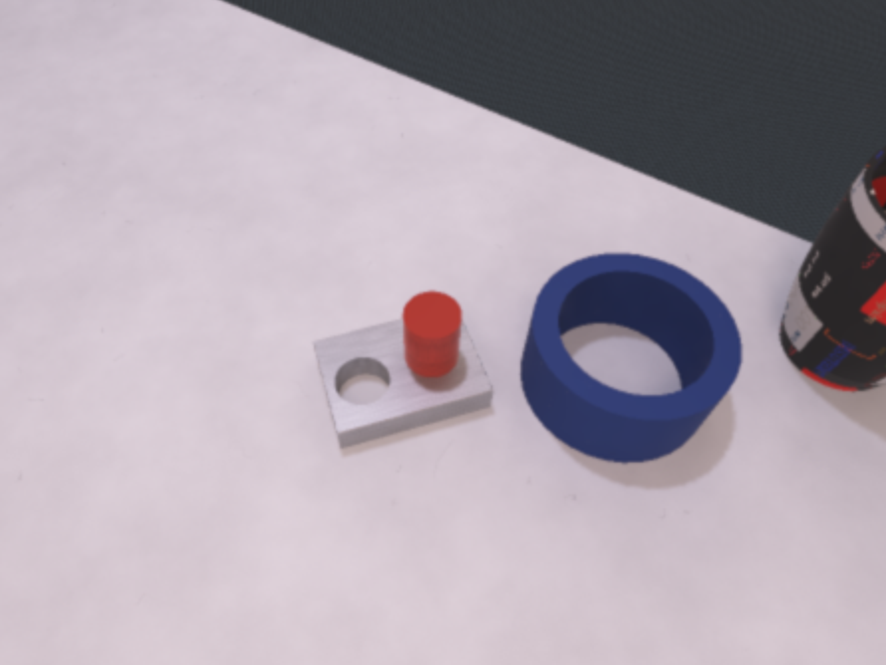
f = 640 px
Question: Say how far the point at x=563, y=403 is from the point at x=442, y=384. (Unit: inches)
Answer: Approx. 2.5 inches

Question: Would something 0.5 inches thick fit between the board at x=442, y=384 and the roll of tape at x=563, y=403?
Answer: Yep

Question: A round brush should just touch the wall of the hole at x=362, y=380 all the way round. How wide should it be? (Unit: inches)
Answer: Approx. 1.2 inches

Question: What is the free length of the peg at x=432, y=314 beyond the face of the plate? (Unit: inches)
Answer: Approx. 1.4 inches

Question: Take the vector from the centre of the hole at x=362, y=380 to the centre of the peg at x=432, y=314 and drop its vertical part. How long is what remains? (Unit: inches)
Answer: Approx. 1.6 inches

